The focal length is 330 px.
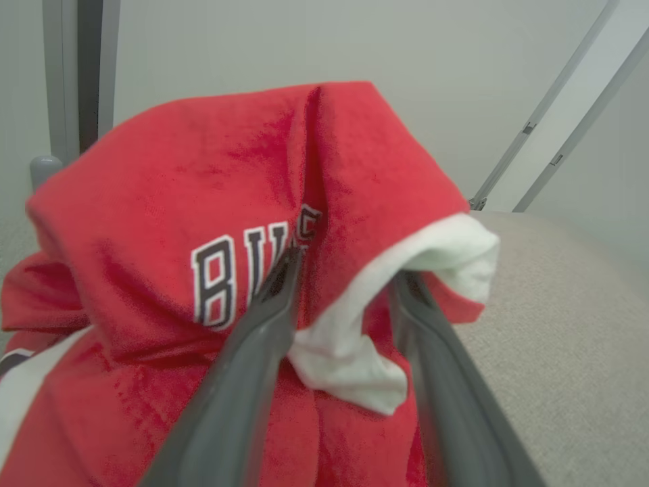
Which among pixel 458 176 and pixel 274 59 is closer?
pixel 274 59

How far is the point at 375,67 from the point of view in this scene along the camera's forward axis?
610mm

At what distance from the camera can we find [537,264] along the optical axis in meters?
0.41

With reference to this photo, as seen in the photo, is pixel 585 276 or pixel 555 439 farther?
pixel 585 276

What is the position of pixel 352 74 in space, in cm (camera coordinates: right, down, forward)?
(5.0, -30.7, 59.2)

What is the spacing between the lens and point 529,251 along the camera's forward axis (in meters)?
0.43

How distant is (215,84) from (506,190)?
0.91 meters

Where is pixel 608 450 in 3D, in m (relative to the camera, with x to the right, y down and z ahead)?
(0.192, 0.141, 0.203)

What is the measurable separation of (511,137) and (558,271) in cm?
75.8

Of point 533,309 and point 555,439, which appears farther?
point 533,309

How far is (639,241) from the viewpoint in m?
0.67

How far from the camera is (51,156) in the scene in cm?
46.5

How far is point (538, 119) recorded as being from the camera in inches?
36.56

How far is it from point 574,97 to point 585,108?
0.05m

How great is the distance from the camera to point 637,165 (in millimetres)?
689

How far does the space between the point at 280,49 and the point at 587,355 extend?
56.0cm

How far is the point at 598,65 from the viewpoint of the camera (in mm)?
779

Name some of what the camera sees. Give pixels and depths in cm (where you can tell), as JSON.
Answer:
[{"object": "clothing", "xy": [187, 203]}, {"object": "sofa", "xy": [593, 338], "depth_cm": 30.8}]
